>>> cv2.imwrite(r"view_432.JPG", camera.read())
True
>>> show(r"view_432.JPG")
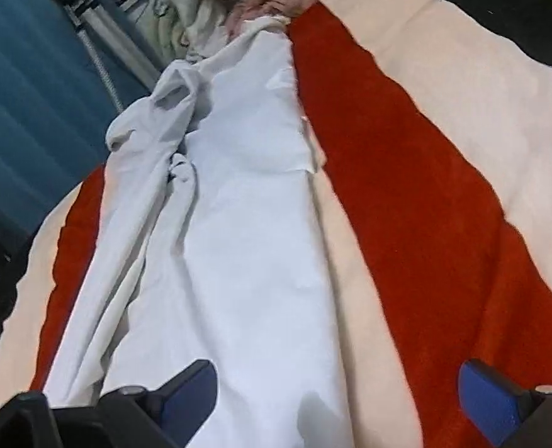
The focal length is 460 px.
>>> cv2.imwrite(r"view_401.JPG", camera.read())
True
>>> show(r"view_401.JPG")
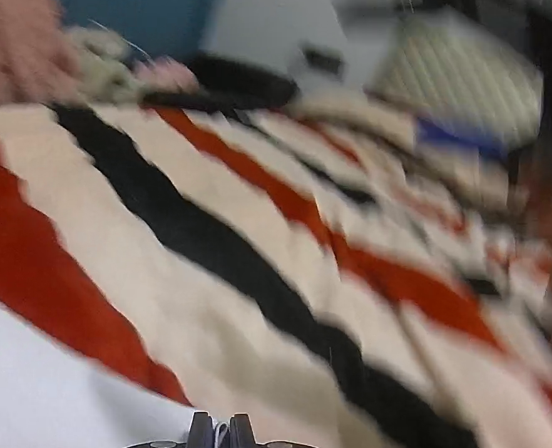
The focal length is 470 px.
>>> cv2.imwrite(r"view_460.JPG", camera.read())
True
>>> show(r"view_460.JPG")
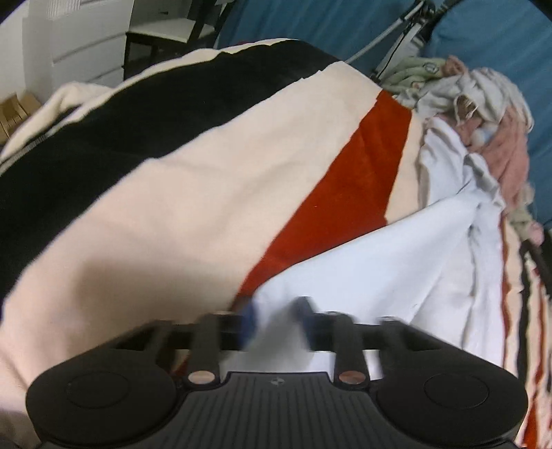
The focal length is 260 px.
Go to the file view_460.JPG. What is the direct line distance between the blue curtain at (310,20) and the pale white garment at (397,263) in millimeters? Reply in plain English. Roughly 1581mm in a straight line.
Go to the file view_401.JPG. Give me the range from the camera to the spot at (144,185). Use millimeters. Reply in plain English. I'd estimate 545mm.
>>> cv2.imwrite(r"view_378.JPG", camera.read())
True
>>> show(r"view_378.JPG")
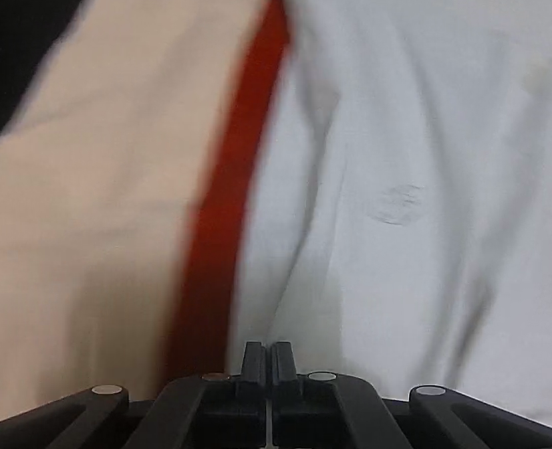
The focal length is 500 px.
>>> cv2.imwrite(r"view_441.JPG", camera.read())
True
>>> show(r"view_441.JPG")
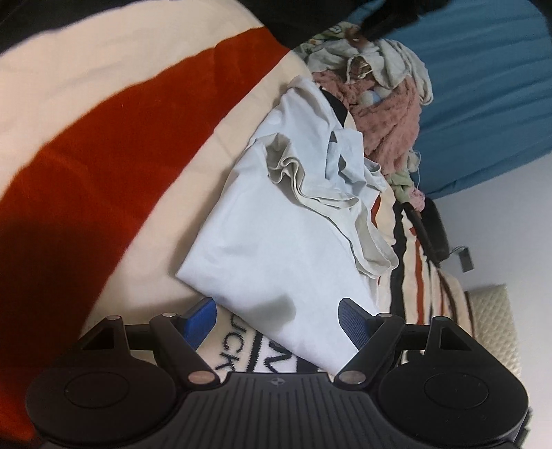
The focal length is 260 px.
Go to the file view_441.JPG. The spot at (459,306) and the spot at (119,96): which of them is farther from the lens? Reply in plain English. The spot at (459,306) lies farther out.
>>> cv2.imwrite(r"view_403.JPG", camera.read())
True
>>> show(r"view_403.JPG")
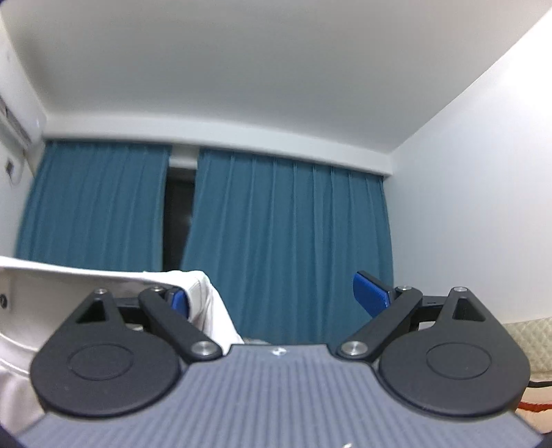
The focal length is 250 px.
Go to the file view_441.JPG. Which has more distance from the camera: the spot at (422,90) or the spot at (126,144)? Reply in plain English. That would be the spot at (422,90).
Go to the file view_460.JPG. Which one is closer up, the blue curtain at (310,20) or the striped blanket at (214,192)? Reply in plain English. The striped blanket is closer.
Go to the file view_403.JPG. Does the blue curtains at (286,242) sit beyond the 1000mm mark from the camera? Yes
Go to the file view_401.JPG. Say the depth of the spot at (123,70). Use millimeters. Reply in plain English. It's roughly 1366mm from the lens.
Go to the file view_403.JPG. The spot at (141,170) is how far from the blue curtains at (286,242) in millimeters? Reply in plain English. Approximately 1246mm.
